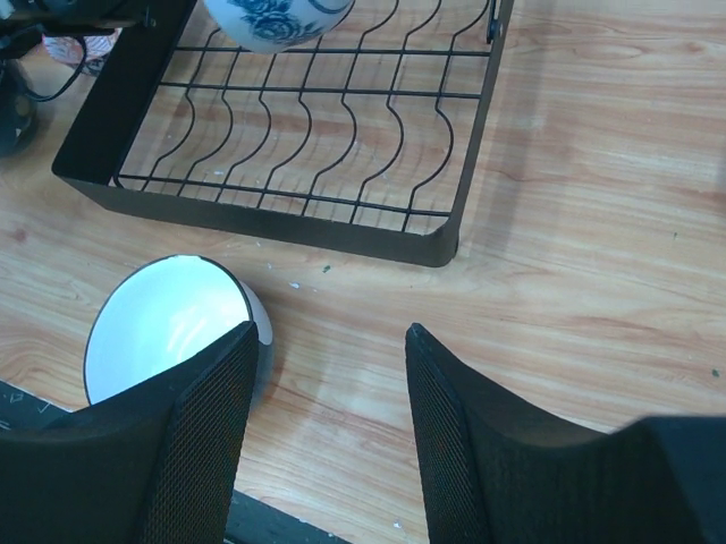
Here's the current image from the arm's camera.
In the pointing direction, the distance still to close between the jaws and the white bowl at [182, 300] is eleven centimetres.
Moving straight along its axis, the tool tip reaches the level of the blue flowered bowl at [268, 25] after sixteen centimetres.
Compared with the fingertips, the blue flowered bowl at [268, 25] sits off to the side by three centimetres left.
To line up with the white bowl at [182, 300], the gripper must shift left.
